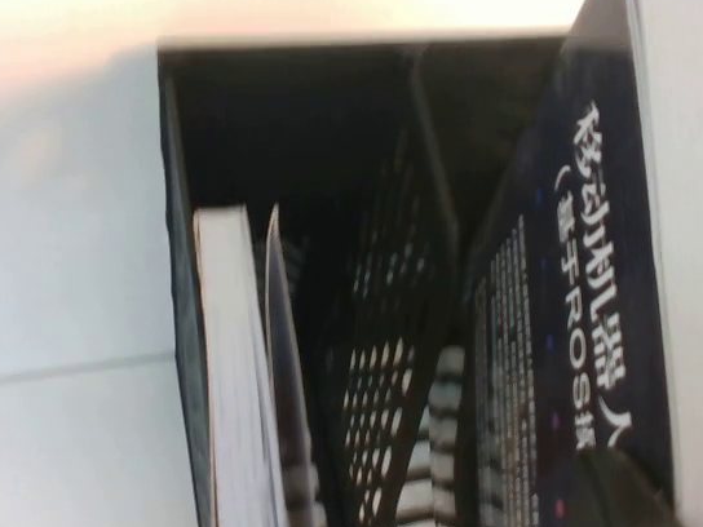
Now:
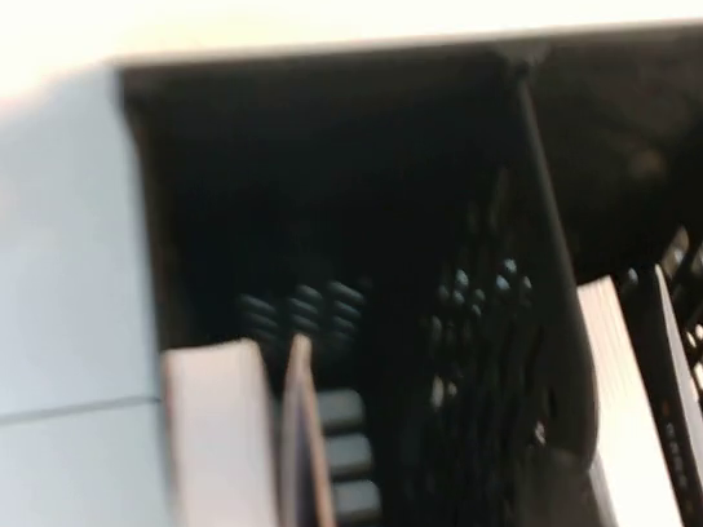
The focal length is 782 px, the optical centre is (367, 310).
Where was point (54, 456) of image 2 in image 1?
[23, 418]
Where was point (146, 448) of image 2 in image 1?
[104, 412]
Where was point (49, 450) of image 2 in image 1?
[18, 413]
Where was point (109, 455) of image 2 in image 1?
[71, 417]
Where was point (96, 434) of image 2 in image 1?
[59, 400]
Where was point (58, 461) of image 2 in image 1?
[26, 423]
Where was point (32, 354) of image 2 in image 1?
[2, 333]
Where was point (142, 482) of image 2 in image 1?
[101, 439]
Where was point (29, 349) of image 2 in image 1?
out of view
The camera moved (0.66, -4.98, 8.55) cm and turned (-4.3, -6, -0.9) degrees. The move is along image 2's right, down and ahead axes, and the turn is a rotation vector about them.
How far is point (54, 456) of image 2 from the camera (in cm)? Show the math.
Same point in image 1: (23, 418)
Lens distortion: small
Without the rotation = (23, 418) rotated by (4.3, 6, 0.9) degrees = (118, 351)
Disparity in y = 351 - 456 = -105 px
Pixels from centre = 351 - 310 = 41 px
Depth = (focal length * move down - pixels from centre * move ahead) / disparity = (782 * (-4.98) - 41 * 8.55) / (-105) = (-3894.36 - 350.55) / (-105) = -4244.91 / (-105) = 40.4 cm
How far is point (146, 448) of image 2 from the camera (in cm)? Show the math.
Same point in image 1: (104, 412)
Lens distortion: small
Without the rotation = (104, 412) rotated by (4.3, 6, 0.9) degrees = (193, 347)
Disparity in y = 347 - 448 = -101 px
Pixels from centre = 347 - 310 = 37 px
Depth = (focal length * move down - pixels from centre * move ahead) / disparity = (782 * (-4.98) - 37 * 8.55) / (-101) = (-3894.36 - 316.35) / (-101) = -4210.71 / (-101) = 41.7 cm
